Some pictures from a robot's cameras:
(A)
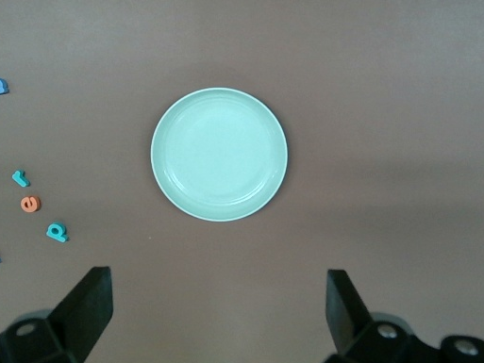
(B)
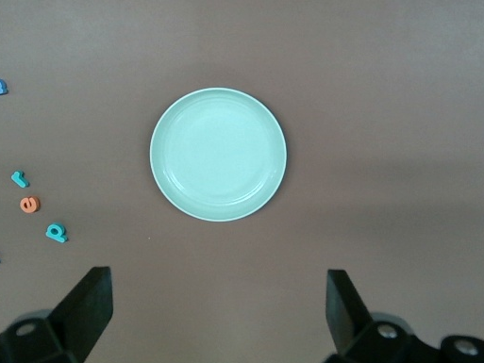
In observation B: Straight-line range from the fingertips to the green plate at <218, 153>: 39.1 centimeters.
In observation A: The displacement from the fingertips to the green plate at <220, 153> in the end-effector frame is 2.5 centimeters left, 0.2 centimeters up and 39.0 centimeters forward.
